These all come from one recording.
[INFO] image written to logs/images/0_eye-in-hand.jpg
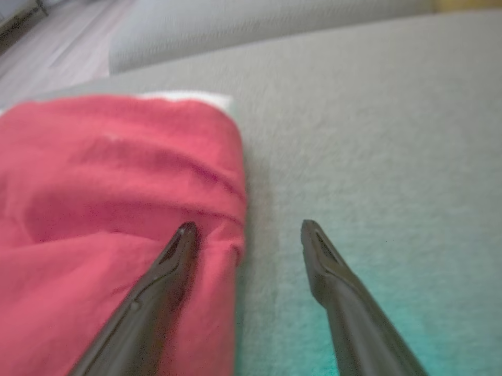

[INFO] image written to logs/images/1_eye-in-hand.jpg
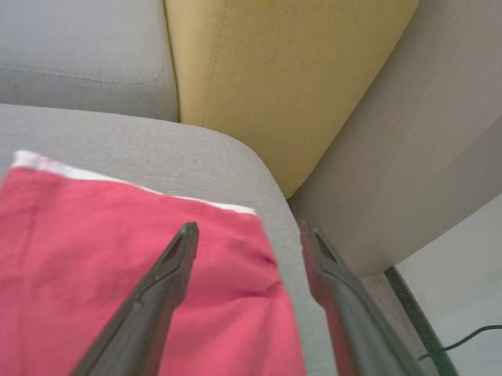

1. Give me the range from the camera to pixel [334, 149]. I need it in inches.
I'd say 22.5 inches.
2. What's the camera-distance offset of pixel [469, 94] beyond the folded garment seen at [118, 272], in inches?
Just about 7.4 inches.
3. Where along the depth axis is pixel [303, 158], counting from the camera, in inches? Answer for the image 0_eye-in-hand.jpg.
Close to 6.4 inches.
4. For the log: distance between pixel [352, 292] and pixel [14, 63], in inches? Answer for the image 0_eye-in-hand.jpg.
~112.9 inches
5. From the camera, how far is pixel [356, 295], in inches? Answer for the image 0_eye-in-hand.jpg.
Approximately 2.8 inches.
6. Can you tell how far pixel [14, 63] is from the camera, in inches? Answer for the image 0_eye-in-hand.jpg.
Looks like 77.9 inches.
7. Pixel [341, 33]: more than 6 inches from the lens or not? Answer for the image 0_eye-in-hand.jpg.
Yes
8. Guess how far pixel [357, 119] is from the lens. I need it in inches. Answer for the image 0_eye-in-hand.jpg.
I'd say 7.0 inches.
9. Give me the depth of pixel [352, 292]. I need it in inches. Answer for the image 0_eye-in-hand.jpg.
About 2.8 inches from the camera.
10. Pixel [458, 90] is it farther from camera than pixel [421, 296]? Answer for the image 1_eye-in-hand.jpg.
No
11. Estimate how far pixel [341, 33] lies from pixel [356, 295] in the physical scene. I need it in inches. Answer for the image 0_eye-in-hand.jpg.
Just about 11.6 inches.
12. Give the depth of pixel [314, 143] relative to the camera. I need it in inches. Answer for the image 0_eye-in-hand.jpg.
Close to 6.7 inches.
